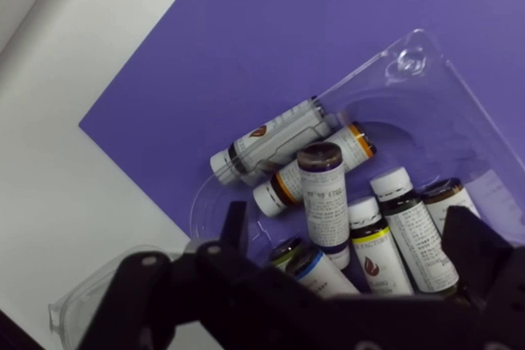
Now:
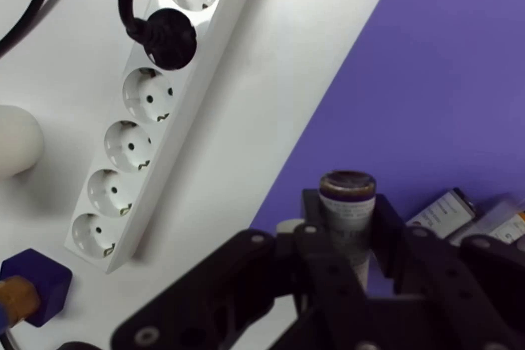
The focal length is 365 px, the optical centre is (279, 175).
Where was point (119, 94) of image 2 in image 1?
out of view
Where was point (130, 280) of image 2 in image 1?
out of view
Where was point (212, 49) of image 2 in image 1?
out of view
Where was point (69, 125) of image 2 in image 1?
out of view
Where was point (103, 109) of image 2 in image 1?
out of view
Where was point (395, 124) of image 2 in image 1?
[268, 17]
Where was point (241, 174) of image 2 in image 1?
[94, 46]
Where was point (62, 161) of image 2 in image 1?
out of view
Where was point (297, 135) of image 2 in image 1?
[163, 11]
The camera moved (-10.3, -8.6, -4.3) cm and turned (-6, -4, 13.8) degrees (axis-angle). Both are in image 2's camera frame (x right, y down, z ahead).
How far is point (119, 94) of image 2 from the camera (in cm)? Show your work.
In image 1: out of view, so can't triangulate
Estimated depth ≈ 26.4 cm
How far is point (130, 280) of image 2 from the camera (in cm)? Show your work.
In image 1: out of view, so can't triangulate
Estimated depth ≈ 35.1 cm
